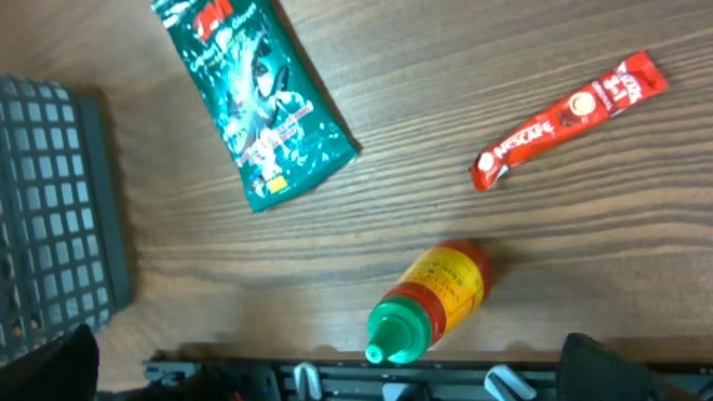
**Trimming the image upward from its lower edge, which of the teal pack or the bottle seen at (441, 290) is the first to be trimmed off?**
the bottle

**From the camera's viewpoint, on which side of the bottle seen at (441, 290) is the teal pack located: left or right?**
left

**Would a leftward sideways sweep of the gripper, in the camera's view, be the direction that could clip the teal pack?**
yes

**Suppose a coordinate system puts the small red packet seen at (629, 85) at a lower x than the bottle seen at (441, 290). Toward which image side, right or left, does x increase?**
left

